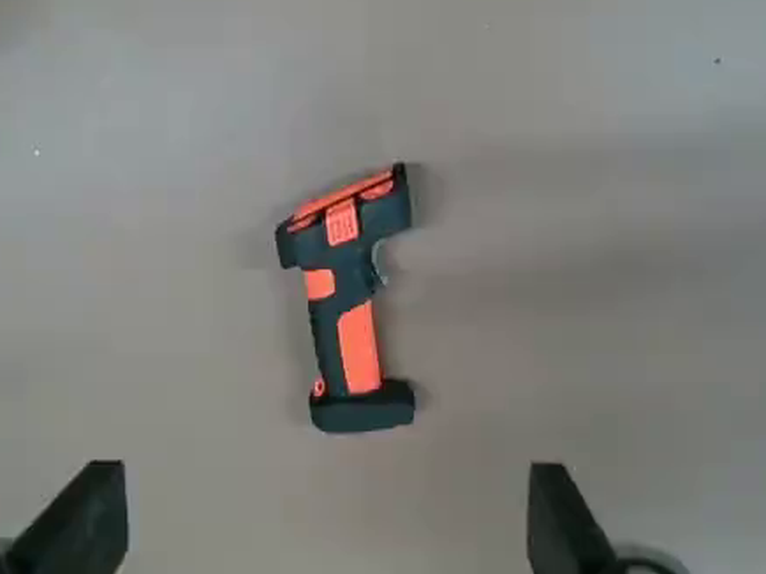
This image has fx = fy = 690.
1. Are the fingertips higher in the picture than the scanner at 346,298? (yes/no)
No.
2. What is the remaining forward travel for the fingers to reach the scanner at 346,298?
That'd be 33.8 cm.
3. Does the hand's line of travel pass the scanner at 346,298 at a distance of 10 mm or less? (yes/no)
no
